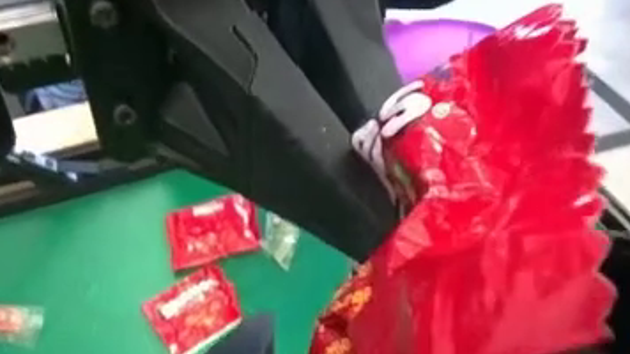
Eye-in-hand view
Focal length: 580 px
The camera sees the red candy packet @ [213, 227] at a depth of 57.7 cm.
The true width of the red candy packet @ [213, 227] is 8.8 cm.
